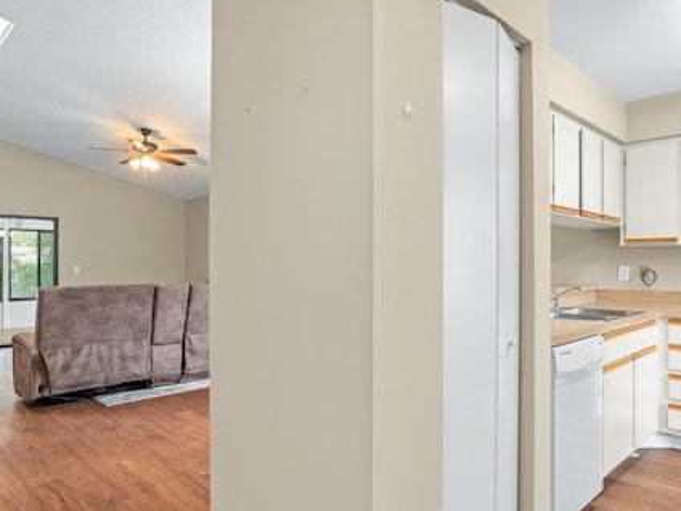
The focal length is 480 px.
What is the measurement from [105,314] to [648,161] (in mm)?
4430

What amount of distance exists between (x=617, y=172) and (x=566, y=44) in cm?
119

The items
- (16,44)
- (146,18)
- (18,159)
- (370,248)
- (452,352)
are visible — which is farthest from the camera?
(18,159)

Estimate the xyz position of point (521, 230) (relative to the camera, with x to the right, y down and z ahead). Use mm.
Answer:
(664, -89, 1797)

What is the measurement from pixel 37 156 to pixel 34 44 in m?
3.97

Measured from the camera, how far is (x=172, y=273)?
362 inches

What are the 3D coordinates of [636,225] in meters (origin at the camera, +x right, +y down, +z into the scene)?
(2.10, -0.21, 3.47)

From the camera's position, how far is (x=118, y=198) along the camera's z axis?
8414mm

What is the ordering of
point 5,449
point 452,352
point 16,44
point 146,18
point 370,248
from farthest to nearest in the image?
point 16,44 > point 146,18 > point 5,449 > point 452,352 > point 370,248

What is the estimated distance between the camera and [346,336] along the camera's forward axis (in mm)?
1172

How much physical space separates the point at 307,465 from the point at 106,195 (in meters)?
8.17

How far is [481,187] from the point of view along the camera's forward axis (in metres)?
1.50

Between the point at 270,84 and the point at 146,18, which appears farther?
the point at 146,18

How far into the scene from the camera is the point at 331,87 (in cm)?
123

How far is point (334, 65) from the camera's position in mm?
1223

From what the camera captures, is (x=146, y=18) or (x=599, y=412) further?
(x=146, y=18)

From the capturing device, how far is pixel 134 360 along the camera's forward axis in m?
4.38

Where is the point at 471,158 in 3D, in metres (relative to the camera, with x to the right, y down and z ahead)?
(0.39, -0.29, 1.46)

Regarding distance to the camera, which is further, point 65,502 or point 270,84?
point 65,502

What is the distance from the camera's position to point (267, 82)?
4.68ft

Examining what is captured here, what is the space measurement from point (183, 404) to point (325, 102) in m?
3.48

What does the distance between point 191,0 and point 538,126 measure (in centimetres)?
248

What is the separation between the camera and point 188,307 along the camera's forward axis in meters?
4.75
